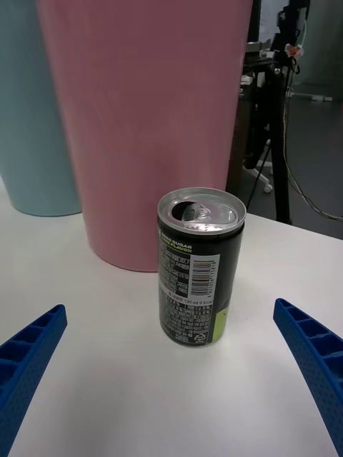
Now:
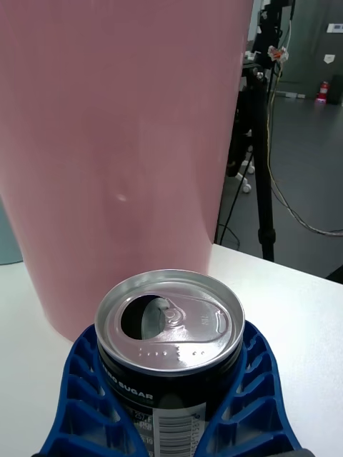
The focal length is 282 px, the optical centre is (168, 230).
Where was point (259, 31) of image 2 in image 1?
[277, 31]
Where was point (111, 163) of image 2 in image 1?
[153, 108]
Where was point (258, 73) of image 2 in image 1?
[275, 69]
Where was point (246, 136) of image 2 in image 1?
[264, 130]
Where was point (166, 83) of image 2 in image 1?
[190, 54]
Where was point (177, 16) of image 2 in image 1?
[198, 10]
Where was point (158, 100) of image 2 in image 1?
[185, 65]
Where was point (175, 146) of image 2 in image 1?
[195, 99]
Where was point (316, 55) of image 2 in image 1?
out of view
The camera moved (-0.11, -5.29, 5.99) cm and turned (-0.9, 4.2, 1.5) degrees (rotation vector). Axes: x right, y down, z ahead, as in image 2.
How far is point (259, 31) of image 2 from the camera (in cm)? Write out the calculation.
Match in image 1: (277, 31)
Lens distortion: too large to triangulate
Depth by eye ≈ 64.2 cm
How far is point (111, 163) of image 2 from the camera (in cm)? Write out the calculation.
Match in image 1: (153, 108)
Lens distortion: small
Corrected for the turn = (153, 108) rotated by (0.9, -4.2, -1.5) degrees = (129, 103)
Disparity in y = 103 - 163 = -60 px
Pixels from centre = 103 - 230 = -127 px
Depth = (focal length × move down - pixels from centre × move ahead) / disparity = (282 × (-5.29) - (-127) × 5.99) / (-60) = (-1491.78 - (-760.73)) / (-60) = -731.05 / (-60) = 12.2 cm
